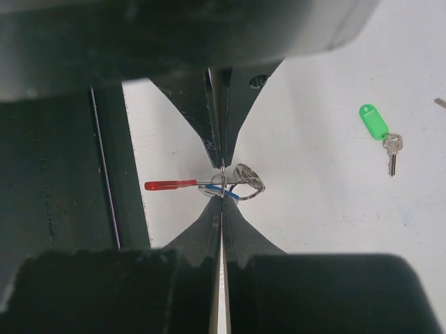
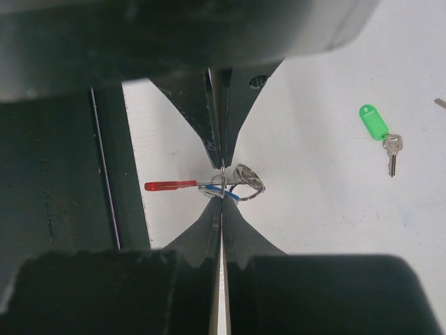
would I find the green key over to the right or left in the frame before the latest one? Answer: Right.
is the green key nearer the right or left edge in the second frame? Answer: Right.
